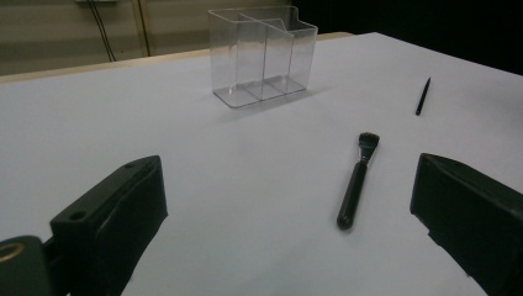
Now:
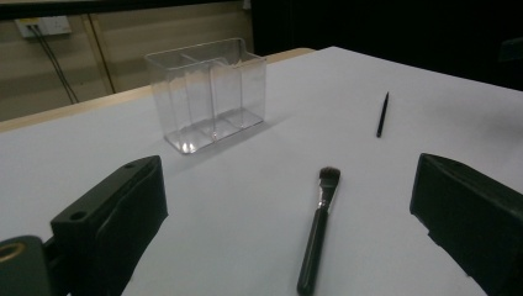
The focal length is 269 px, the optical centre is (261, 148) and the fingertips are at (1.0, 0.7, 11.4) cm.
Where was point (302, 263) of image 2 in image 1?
[342, 202]
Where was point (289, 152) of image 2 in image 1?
[330, 117]
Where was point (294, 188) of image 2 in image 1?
[334, 146]
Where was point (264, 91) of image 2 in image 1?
[310, 63]
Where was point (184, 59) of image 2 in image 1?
[243, 20]
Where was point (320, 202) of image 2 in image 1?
[360, 158]
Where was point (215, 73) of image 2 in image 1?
[271, 35]
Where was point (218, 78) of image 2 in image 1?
[273, 41]
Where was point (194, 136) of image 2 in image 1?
[242, 93]
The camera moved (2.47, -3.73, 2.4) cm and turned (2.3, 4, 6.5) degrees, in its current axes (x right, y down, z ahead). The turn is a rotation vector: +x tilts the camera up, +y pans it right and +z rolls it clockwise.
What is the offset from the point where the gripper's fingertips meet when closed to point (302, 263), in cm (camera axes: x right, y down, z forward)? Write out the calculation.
Same point in image 1: (342, 202)
Lens distortion: small
With the camera's turn undone = (342, 202) rotated by (-2.3, -4, -6.5) degrees = (329, 204)
Parallax in y = 204 - 263 = -59 px
Pixels from centre = 204 - 148 = 56 px
Depth = (focal length * move down - pixels from centre * move ahead) / parallax = (269 * (-3.73) - 56 * 2.4) / (-59) = (-1003.37 - 134.4) / (-59) = -1137.77 / (-59) = 19.3 cm
Right of the camera = (x - centre x) * depth / focal length = (302 - 261) * 19.3 / 269 = 2.9 cm
Down from the camera = (y - centre y) * depth / focal length = (263 - 148) * 19.3 / 269 = 8.3 cm
From the fingertips = (right, down, depth) - fingertips = (2.9, 8.3, 19.3) - (1.0, 0.7, 11.4) = (1.9, 7.6, 7.9) cm
Would closing now pinch that exact spot? no
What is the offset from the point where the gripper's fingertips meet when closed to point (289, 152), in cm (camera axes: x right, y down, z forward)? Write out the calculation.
Same point in image 1: (330, 117)
Lens distortion: small
With the camera's turn undone = (330, 117) rotated by (-2.3, -4, -6.5) degrees = (307, 122)
Parallax in y = 122 - 152 = -30 px
Pixels from centre = 122 - 148 = -26 px
Depth = (focal length * move down - pixels from centre * move ahead) / parallax = (269 * (-3.73) - (-26) * 2.4) / (-30) = (-1003.37 - (-62.4)) / (-30) = -940.97 / (-30) = 31.4 cm
Right of the camera = (x - centre x) * depth / focal length = (289 - 261) * 31.4 / 269 = 3.3 cm
Down from the camera = (y - centre y) * depth / focal length = (152 - 148) * 31.4 / 269 = 0.5 cm
From the fingertips = (right, down, depth) - fingertips = (3.3, 0.5, 31.4) - (1.0, 0.7, 11.4) = (2.3, -0.2, 20.0) cm
Would closing now pinch that exact spot? no
